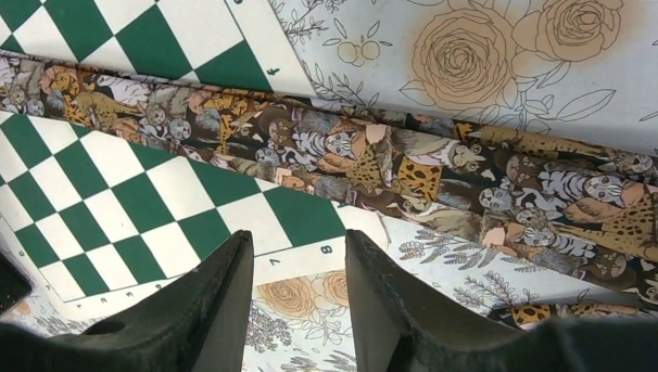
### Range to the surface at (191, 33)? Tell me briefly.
Estimated at 22.9 centimeters.

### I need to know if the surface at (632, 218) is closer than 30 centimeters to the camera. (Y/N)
Y

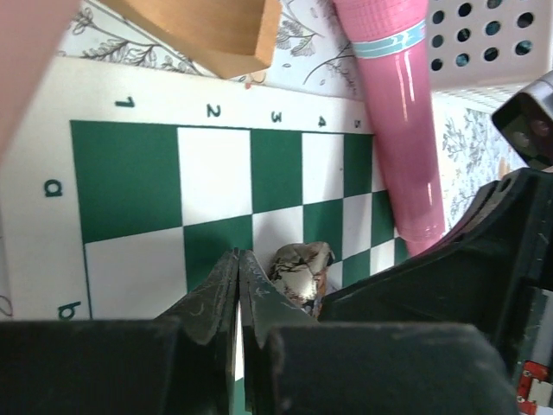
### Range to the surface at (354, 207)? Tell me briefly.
Estimated at 23.2 centimeters.

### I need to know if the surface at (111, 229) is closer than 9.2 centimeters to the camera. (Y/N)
N

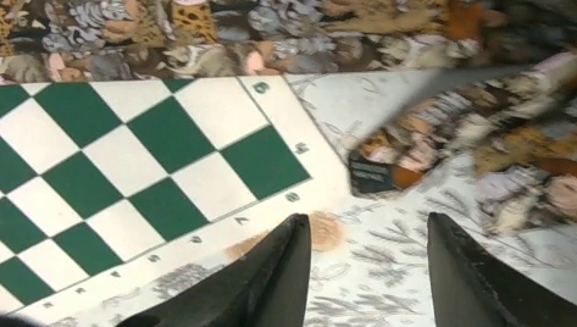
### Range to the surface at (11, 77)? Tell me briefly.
Estimated at 29.3 centimeters.

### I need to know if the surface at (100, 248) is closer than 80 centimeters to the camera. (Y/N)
Y

